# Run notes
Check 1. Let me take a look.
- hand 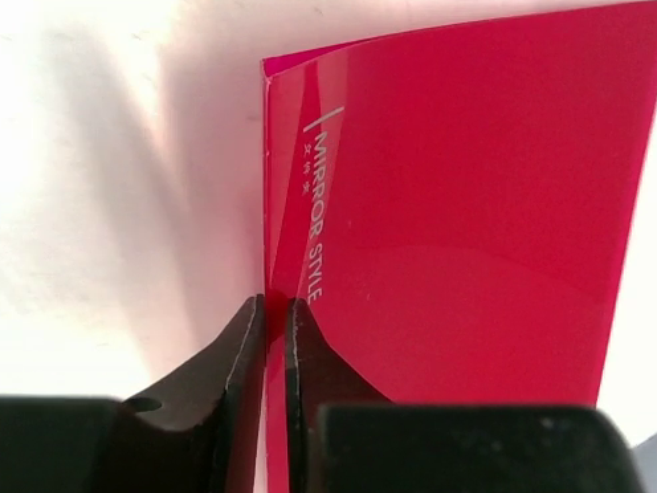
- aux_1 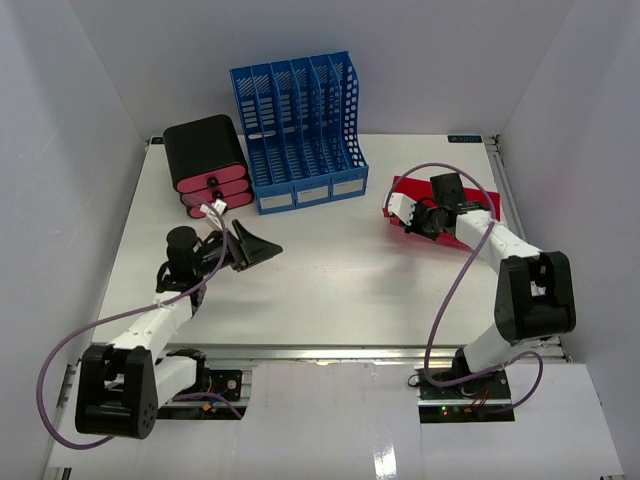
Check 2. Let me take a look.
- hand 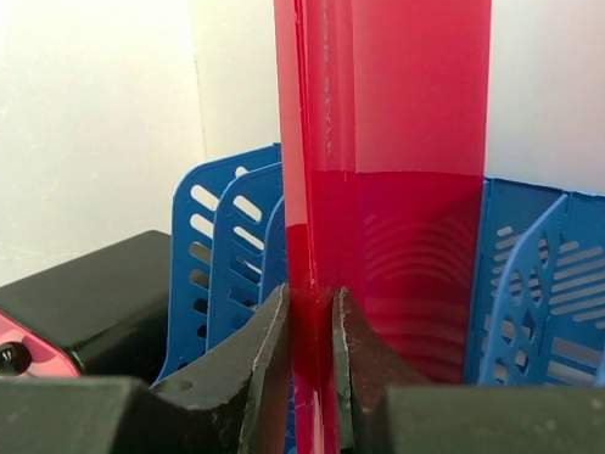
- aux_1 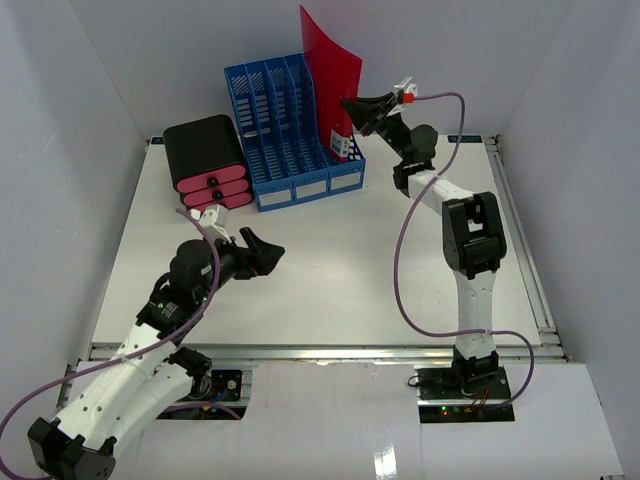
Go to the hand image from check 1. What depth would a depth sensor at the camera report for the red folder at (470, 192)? approximately 9.0 in
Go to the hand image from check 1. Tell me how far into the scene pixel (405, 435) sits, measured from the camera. approximately 1.3 in
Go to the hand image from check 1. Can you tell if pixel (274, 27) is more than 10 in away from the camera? no
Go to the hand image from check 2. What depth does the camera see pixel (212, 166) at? approximately 15.5 in
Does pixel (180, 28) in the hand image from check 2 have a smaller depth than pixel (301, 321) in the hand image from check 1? no
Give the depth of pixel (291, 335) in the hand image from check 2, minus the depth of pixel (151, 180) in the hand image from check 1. -2.1 in
